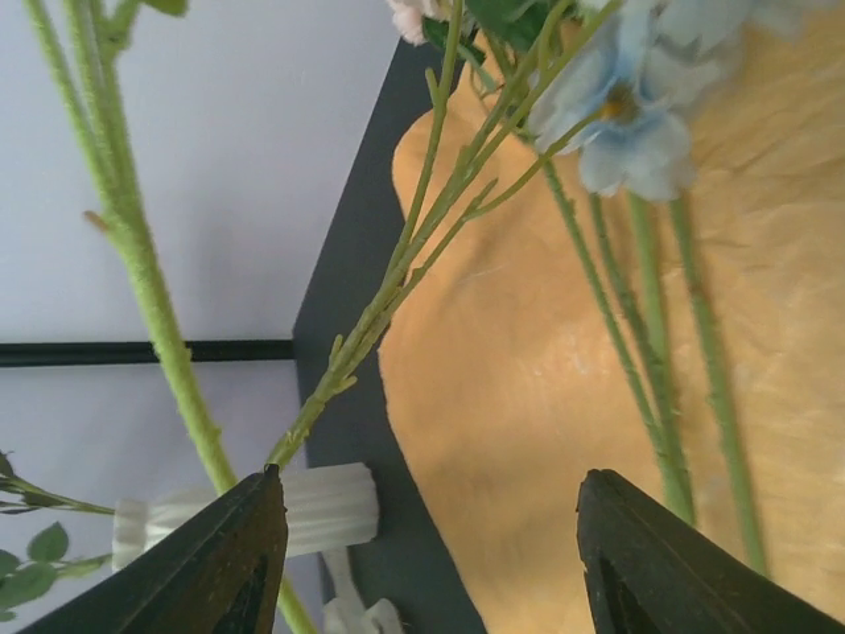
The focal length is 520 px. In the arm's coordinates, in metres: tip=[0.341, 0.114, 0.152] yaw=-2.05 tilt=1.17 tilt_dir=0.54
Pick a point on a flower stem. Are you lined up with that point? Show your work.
Flower stem: at (641, 223)
Spot straight below the gripper: right of the image
Error right in the image ≈ -0.069 m
Error up in the image ≈ 0.079 m
Image right, in the arm's axes = (cos(yaw), sin(yaw)) = (cos(-2.05), sin(-2.05)) = (-0.461, -0.887)
Image up, in the arm's axes = (-sin(yaw), cos(yaw)) = (0.887, -0.461)
Move = error right × image right + error up × image up = -0.069 × (-0.461, -0.887) + 0.079 × (0.887, -0.461) = (0.102, 0.025) m
Goal = tip + move = (0.341, 0.114) + (0.102, 0.025) = (0.443, 0.139) m
Length of the move = √(0.102² + 0.025²) = 0.105 m
Lined up (within 0.02 m)? 0.105 ≥ 0.02, so no
